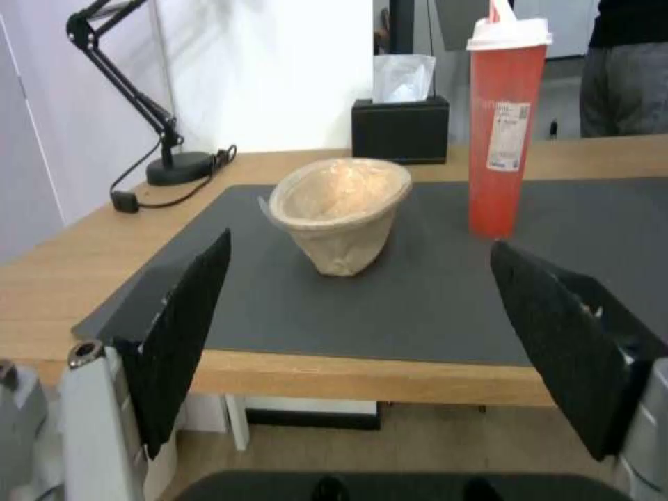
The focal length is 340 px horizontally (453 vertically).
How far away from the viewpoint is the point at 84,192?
0.957m

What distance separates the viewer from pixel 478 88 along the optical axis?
38.4 cm

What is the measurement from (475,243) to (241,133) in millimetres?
676

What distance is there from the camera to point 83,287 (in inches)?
15.88

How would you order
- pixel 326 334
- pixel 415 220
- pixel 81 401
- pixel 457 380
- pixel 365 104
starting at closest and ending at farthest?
pixel 81 401
pixel 457 380
pixel 326 334
pixel 415 220
pixel 365 104

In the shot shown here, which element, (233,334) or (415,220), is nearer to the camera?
(233,334)

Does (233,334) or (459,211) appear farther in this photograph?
(459,211)

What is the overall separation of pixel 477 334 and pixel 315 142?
0.666m

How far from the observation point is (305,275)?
39.0cm

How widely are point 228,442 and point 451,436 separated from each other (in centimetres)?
78.4

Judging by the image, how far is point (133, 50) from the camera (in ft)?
2.716

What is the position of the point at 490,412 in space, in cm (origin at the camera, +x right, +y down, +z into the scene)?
(57.2, 43.8, 122.2)

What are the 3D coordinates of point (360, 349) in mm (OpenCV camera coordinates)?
(24, 62, 291)

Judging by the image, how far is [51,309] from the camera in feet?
1.218

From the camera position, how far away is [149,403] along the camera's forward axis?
3.26 inches

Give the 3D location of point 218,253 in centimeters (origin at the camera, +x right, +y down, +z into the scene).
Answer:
(-4.1, 0.0, 11.9)

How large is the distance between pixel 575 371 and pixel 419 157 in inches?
25.95

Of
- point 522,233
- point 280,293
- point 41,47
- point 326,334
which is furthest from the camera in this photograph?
point 41,47

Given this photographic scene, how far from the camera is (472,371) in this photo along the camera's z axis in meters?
0.264

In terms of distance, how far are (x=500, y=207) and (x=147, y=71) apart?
0.855m

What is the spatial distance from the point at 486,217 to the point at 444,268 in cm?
9.0

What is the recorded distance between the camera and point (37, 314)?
14.32 inches

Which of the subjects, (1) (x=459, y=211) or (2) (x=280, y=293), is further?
(1) (x=459, y=211)
